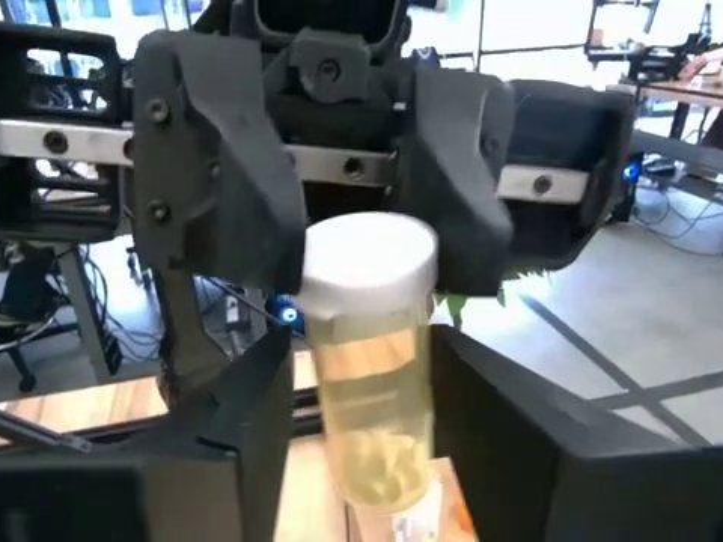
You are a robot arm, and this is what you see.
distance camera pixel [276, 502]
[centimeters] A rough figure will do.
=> 9 cm
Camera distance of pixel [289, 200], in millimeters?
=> 72 mm
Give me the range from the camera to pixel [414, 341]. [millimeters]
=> 85 mm
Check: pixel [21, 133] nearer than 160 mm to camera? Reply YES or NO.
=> YES
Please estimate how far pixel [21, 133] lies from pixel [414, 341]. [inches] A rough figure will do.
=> 5 in
